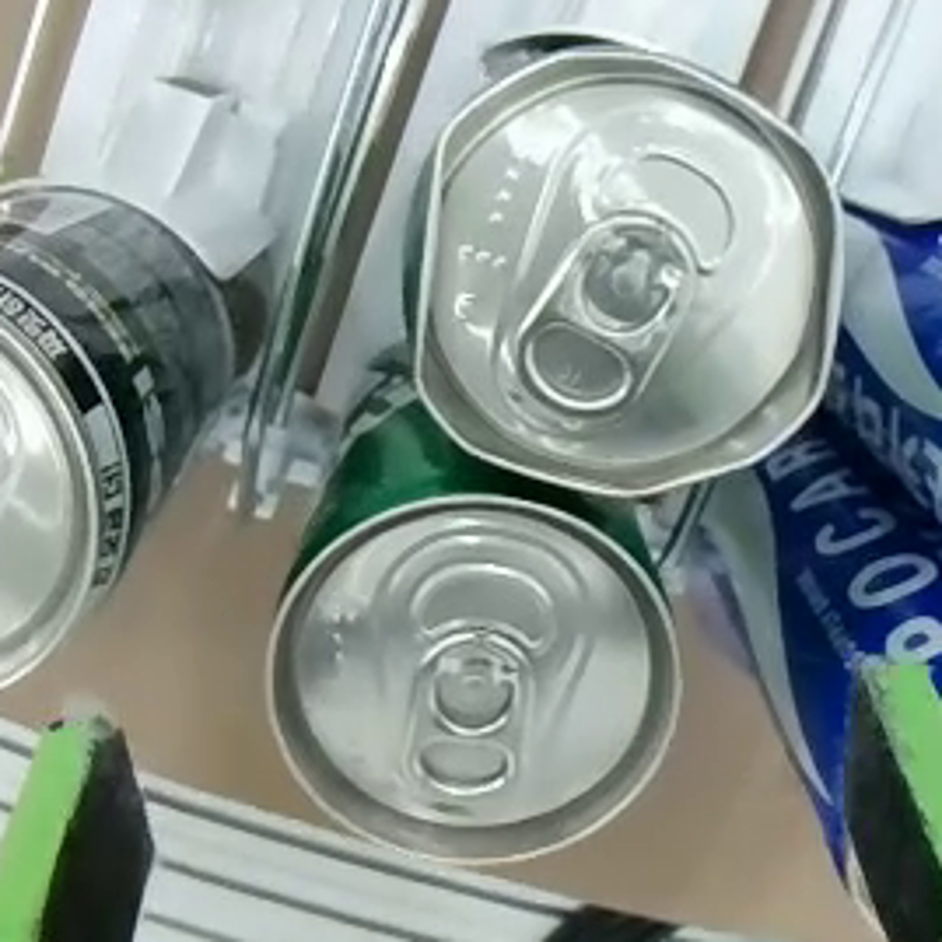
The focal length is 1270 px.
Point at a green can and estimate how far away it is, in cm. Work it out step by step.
Location: (471, 691)
Edges: (296, 565), (675, 711)
Span in the image = sqrt((675 - 296)^2 + (711 - 565)^2) = 406 px
Actual span ≈ 5.0 cm
Depth = focal length * actual span / span in the image = 1270 * 5.0 / 406 = 15.6 cm
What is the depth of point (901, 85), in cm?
27.2
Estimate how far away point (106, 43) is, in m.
0.254
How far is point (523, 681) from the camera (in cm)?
15.1
